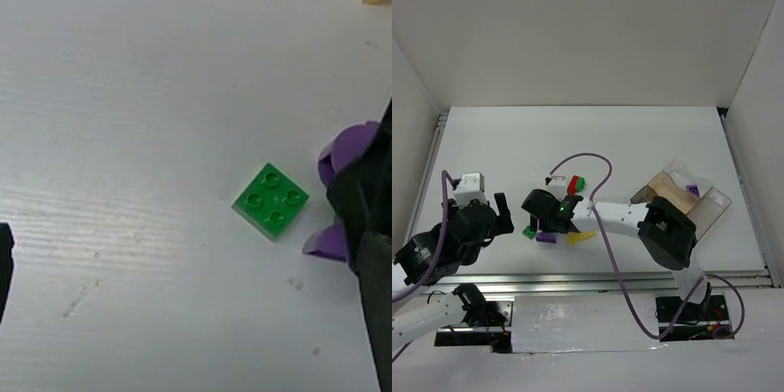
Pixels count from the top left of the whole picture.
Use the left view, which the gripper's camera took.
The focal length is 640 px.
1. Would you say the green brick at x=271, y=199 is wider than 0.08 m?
nope
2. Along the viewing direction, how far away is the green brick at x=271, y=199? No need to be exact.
Roughly 37 cm from the viewpoint.
